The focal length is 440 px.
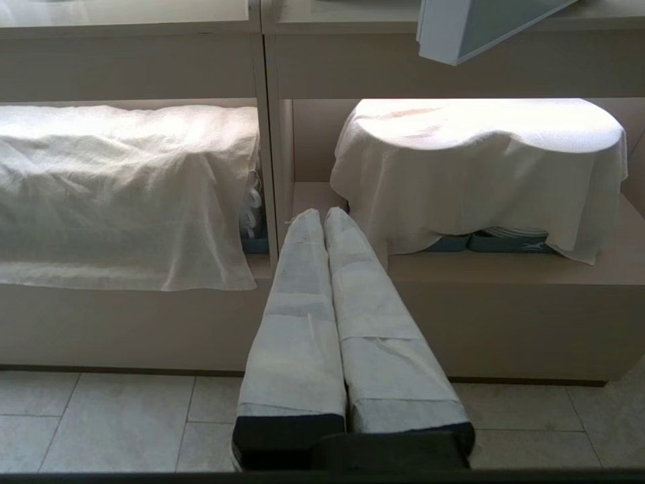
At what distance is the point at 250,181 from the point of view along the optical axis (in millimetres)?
874

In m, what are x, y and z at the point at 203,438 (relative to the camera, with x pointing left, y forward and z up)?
(0.294, 1.048, -0.485)

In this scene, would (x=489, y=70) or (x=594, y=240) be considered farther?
(x=594, y=240)

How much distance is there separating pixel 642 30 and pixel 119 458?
125.2 centimetres

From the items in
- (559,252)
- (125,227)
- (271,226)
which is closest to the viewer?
(271,226)

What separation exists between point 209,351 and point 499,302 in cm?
68.5

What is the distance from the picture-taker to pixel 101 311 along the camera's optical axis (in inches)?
38.06

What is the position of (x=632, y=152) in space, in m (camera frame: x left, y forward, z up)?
(-0.737, 1.106, 0.212)

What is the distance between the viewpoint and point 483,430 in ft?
3.596

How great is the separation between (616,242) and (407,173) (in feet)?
1.717

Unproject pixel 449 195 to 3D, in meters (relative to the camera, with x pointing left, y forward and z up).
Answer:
(-0.242, 0.867, 0.090)

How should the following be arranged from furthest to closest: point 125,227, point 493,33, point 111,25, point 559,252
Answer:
point 559,252
point 125,227
point 111,25
point 493,33

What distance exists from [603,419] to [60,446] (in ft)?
4.419

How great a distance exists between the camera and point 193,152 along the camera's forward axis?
2.728ft

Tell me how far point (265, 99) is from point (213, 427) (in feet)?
2.704

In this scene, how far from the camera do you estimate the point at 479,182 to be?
0.855m

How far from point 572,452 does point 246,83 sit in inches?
43.47

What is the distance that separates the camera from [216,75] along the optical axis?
1.972 ft

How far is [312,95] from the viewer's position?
0.627 meters

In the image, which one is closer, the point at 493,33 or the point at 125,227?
the point at 493,33

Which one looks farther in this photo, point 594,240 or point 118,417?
point 118,417

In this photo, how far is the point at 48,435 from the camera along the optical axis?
3.383 ft

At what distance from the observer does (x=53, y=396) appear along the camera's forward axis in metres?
1.100
